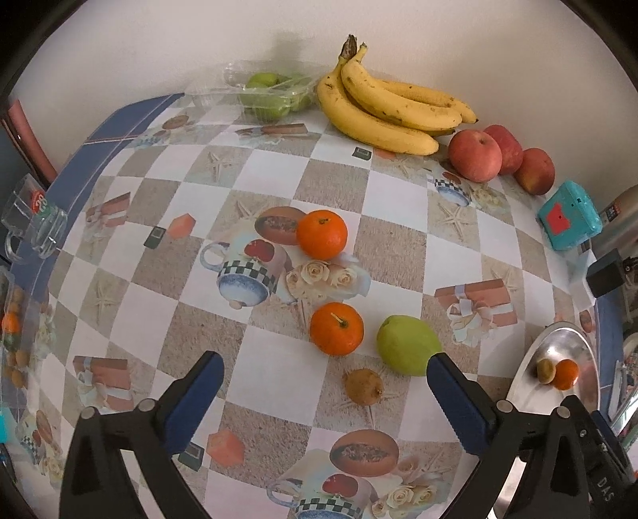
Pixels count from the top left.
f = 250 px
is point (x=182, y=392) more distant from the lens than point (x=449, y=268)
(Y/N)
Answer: N
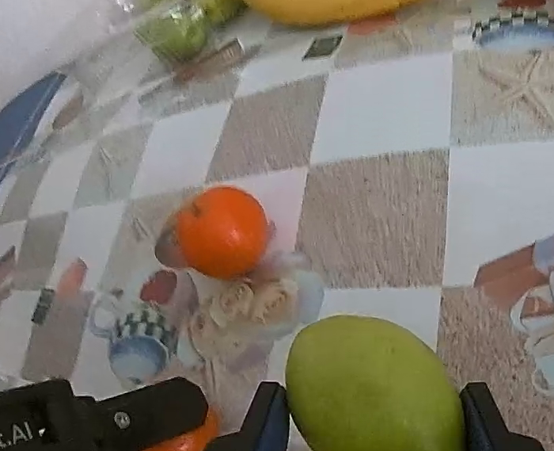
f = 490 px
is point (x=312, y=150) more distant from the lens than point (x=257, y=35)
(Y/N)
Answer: N
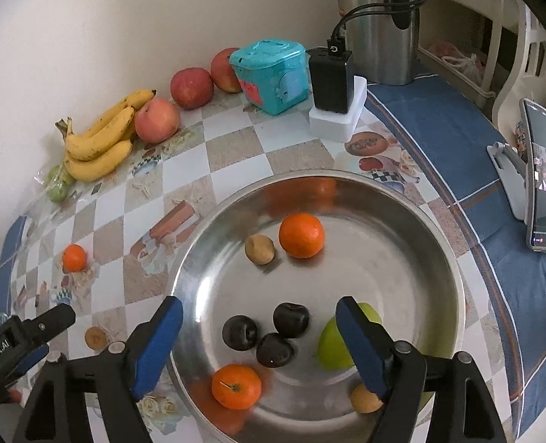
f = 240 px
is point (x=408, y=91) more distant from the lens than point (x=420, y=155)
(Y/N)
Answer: Y
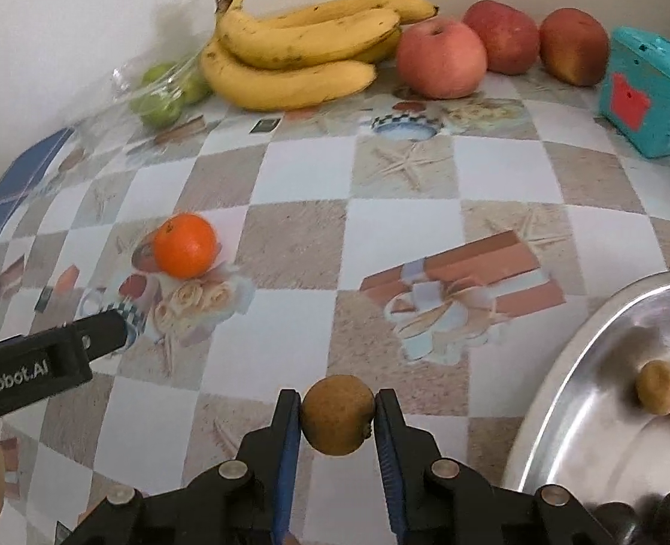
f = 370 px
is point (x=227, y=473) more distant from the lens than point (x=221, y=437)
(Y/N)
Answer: N
